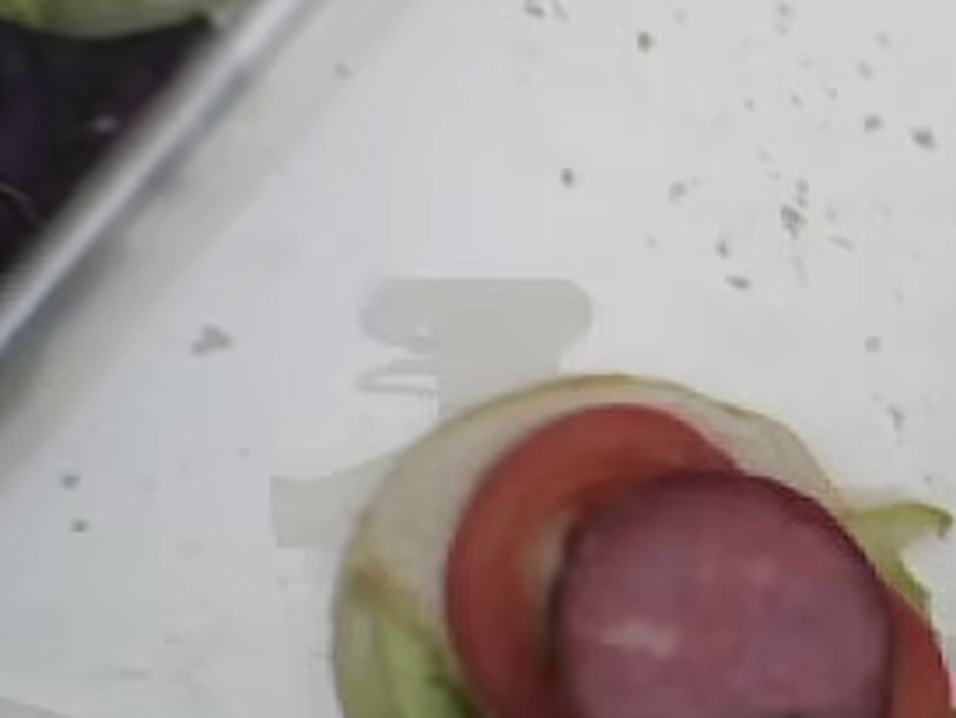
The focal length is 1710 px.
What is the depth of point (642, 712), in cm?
26.8
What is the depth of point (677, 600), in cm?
26.8
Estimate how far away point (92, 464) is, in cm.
29.1
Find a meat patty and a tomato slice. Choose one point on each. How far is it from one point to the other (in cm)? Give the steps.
Meat patty: at (719, 614), depth: about 26.9 cm
Tomato slice: at (590, 457), depth: about 27.8 cm
Difference in the image plane: about 3.3 cm
Depth difference = 27.8 - 26.9 = 0.9 cm
Total distance = sqrt(difference in the image plane^2 + depth difference^2) = sqrt(3.3^2 + 0.9^2) = 3.4 cm
